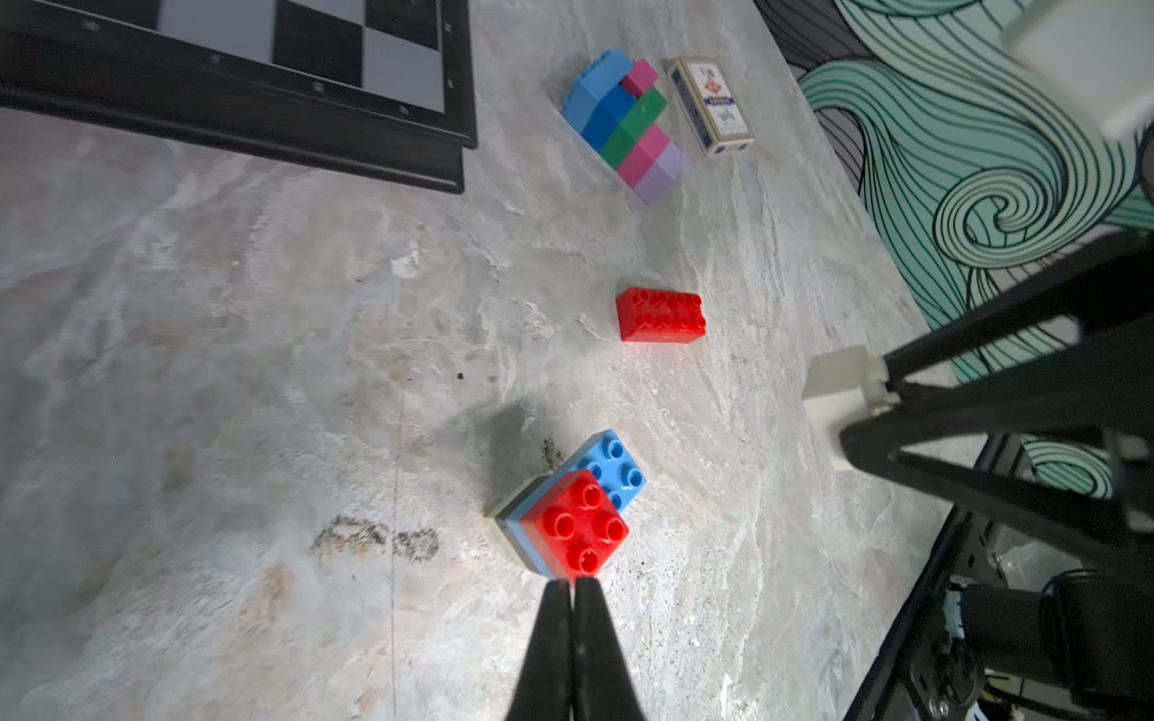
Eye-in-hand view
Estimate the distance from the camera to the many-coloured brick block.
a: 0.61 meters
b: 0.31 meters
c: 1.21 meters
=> b
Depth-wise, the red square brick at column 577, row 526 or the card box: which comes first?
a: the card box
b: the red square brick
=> b
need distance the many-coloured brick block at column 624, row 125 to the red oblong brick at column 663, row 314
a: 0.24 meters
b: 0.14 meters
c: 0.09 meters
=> b
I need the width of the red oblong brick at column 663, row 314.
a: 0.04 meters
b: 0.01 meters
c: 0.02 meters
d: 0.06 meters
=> a
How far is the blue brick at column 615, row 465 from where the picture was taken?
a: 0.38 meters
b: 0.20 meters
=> b
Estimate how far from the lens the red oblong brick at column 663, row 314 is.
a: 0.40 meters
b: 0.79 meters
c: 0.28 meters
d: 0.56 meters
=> c
